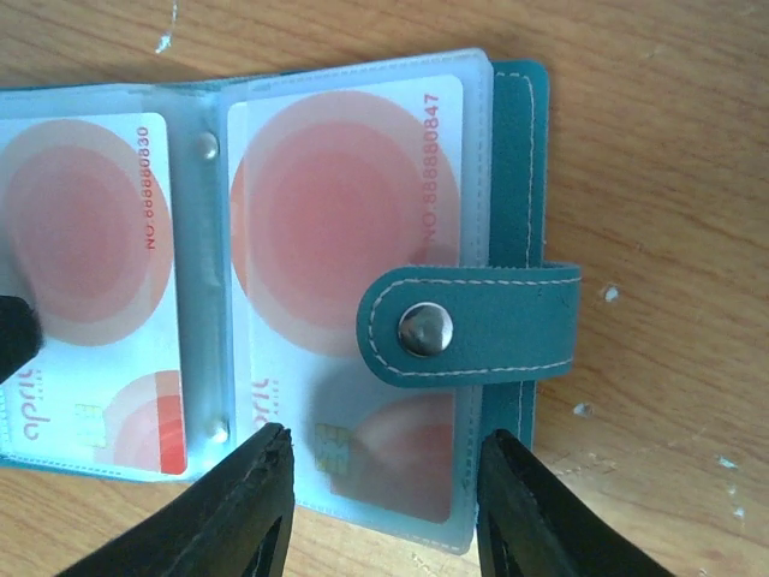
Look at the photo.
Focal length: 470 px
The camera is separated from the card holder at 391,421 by 0.10 m.
